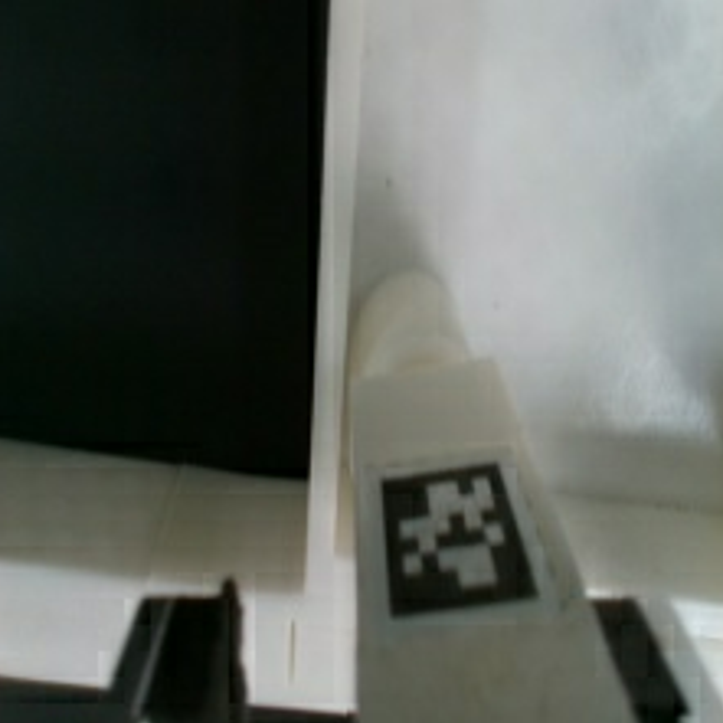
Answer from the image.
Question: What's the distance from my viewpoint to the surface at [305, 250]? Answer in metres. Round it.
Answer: The surface at [305, 250] sits about 0.14 metres away.

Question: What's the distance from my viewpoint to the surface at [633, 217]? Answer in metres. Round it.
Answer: The surface at [633, 217] sits about 0.14 metres away.

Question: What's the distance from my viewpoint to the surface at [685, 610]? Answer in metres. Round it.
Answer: The surface at [685, 610] sits about 0.14 metres away.

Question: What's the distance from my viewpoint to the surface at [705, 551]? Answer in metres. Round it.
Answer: The surface at [705, 551] sits about 0.15 metres away.

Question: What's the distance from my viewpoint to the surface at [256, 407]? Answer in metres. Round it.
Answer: The surface at [256, 407] sits about 0.15 metres away.

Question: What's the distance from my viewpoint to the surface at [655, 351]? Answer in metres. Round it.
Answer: The surface at [655, 351] sits about 0.15 metres away.

